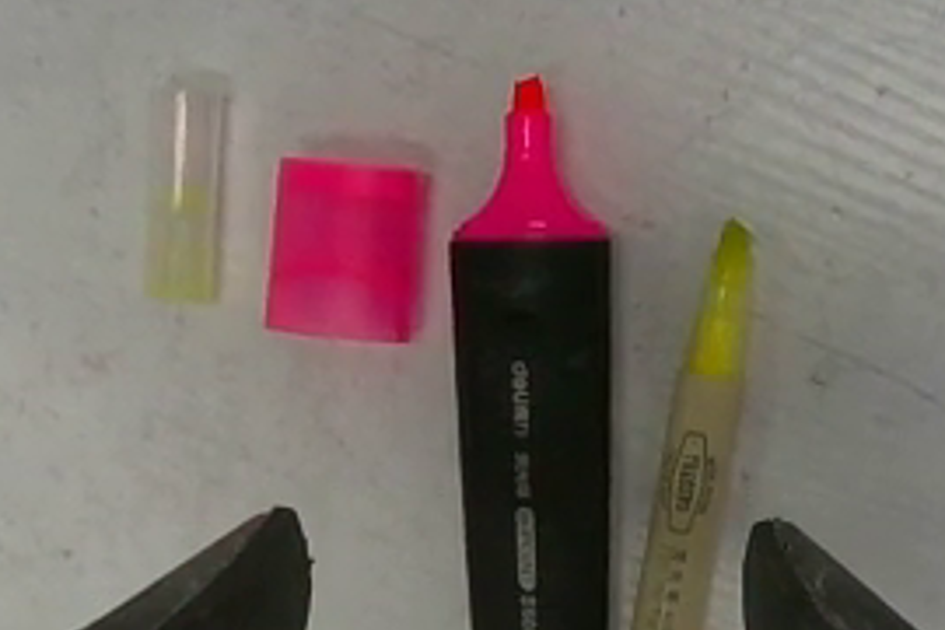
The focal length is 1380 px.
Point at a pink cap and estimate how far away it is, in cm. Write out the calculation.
Pixel: (348, 215)
Edge pixels: (340, 339), (355, 161)
Apparent span = sqrt((355 - 340)**2 + (339 - 161)**2) = 179 px
Physical span ~ 3.0 cm
Distance = focal length * physical span / apparent span = 1380 * 3.0 / 179 = 23.1 cm
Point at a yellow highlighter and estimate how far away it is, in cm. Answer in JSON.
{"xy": [705, 407], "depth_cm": 22.6}
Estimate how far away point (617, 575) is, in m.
0.24
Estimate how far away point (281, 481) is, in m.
0.26
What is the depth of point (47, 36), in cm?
26.2
